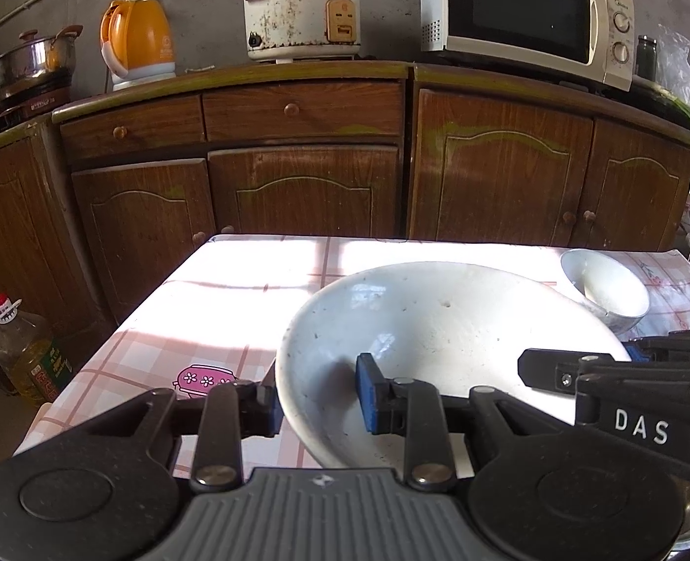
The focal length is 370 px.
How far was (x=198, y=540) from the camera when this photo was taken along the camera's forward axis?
0.138 ft

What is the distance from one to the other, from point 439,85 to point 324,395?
23.22 inches

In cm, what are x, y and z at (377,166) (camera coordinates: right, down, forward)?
(6.0, -20.9, 65.3)

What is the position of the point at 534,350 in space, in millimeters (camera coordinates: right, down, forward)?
(85, 31, 147)

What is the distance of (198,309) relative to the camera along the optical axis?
0.387 metres

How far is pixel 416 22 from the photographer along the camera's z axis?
2.811 ft

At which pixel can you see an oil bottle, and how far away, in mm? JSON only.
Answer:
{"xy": [27, 348], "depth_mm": 582}

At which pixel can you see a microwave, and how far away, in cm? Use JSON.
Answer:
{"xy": [524, 19], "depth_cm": 51.9}

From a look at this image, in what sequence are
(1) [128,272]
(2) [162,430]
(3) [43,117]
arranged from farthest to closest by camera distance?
(1) [128,272] → (3) [43,117] → (2) [162,430]

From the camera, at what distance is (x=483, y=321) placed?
18.2 cm

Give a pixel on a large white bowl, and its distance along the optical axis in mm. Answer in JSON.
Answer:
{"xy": [445, 319], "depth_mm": 186}

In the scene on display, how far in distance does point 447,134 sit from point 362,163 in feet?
0.542

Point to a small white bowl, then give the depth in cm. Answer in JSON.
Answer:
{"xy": [606, 290], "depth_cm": 38.1}

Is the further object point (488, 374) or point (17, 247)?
point (17, 247)

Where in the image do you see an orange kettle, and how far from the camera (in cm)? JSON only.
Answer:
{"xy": [138, 44], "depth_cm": 59.6}

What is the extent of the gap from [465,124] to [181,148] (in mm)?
535

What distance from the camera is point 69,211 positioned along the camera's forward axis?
0.686 m

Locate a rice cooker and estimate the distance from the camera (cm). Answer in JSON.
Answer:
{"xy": [300, 10], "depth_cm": 58.9}

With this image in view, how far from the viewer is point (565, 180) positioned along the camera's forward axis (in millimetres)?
626

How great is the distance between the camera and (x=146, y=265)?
2.523 feet

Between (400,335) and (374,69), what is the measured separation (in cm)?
53.0

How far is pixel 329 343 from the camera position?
0.156 m

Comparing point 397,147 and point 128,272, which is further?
point 128,272
